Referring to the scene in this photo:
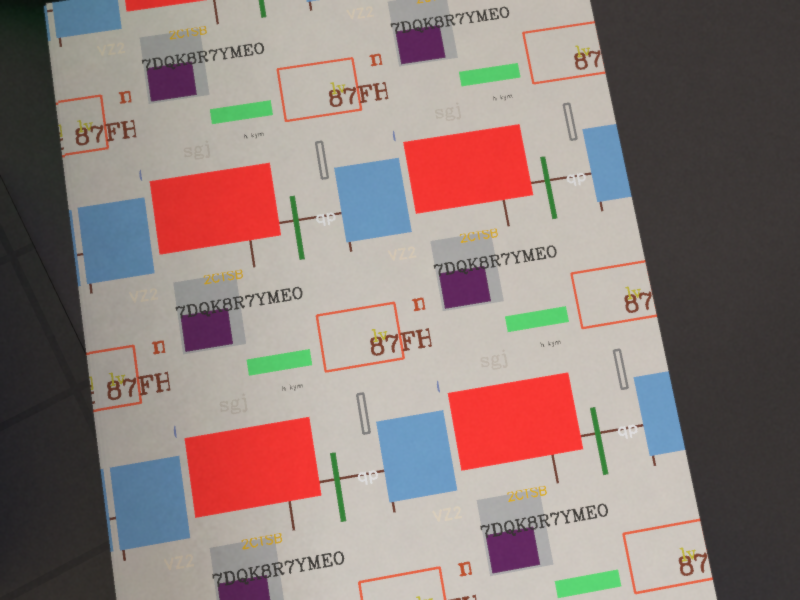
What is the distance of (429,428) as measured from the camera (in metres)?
0.22

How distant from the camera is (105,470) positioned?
0.21 meters

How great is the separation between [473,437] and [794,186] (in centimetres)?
12.0

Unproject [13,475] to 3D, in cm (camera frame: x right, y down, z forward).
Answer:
(-10.3, 4.7, 22.6)

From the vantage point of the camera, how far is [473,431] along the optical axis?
21.7cm

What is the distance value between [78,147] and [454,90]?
0.10 metres

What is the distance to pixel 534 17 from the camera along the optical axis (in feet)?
0.76

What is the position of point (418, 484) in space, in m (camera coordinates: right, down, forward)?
(0.005, 0.047, 0.215)

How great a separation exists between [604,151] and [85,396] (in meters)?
0.15

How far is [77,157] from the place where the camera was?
0.732 feet

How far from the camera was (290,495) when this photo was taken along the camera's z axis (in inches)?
8.39

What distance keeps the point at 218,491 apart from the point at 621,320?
0.11 metres

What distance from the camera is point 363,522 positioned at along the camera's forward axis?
213 millimetres

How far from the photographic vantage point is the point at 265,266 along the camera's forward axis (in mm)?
221

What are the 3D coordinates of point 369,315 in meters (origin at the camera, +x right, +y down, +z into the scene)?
(-0.008, 0.004, 0.220)

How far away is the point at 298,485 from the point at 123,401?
0.162ft

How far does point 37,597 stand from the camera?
22.2 centimetres

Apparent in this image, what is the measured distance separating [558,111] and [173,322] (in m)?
0.12
